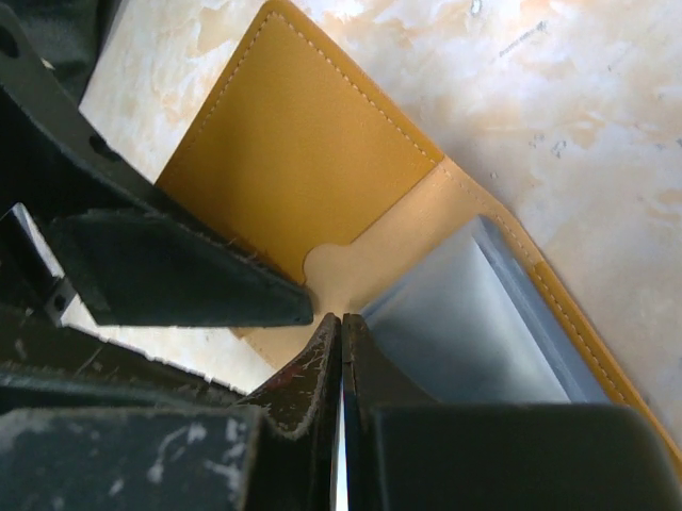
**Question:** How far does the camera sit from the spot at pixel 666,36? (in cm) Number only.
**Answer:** 10.9

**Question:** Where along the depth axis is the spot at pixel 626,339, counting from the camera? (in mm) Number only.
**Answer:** 107

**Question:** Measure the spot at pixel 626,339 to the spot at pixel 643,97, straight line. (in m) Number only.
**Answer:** 0.060

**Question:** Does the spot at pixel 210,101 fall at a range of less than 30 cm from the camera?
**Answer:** yes

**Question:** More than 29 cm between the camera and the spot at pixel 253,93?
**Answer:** no

